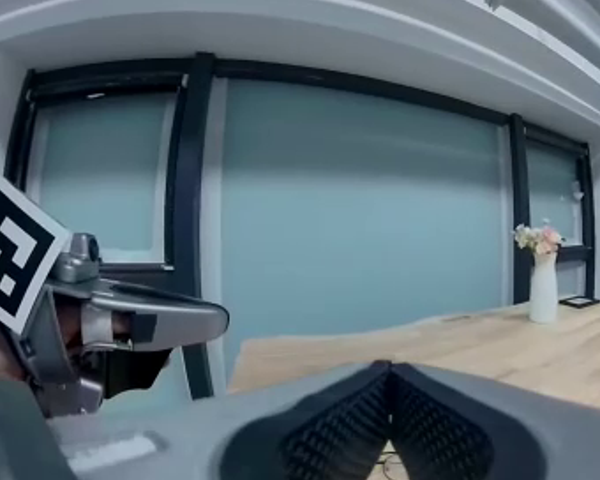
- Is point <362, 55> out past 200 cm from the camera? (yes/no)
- no
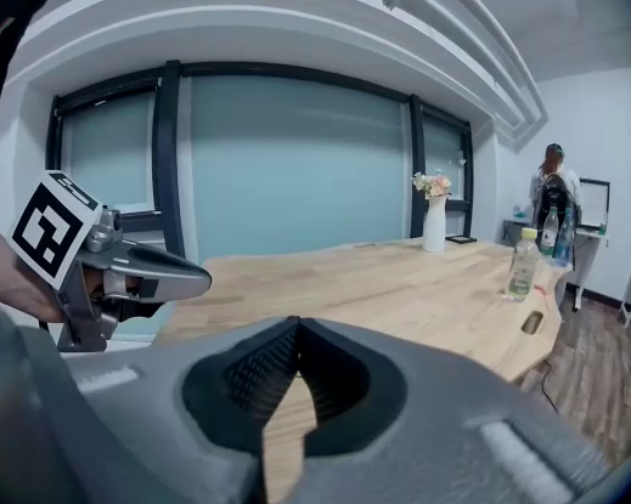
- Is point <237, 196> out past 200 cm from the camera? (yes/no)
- no
